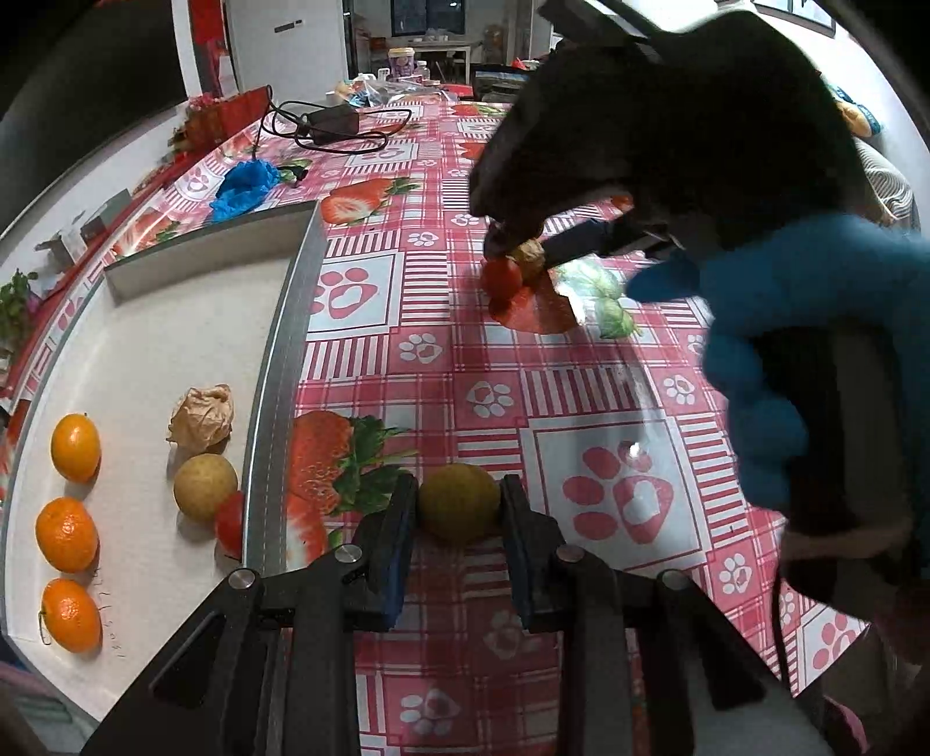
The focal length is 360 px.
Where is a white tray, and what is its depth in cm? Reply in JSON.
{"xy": [214, 305], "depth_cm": 18.3}
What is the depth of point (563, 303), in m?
0.183
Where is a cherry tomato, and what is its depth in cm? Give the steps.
Pixel: (501, 279)
Endpoints: (480, 278), (522, 278)
Size in pixels = 522 − 480 = 42 px
True size ≈ 2.2 cm
Distance from the camera = focal length × true size ÷ size in pixels = 360 × 2.2 ÷ 42 = 18.9 cm
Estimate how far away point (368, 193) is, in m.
0.260
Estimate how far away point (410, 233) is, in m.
0.218
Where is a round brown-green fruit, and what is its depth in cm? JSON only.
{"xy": [460, 499], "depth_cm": 10.3}
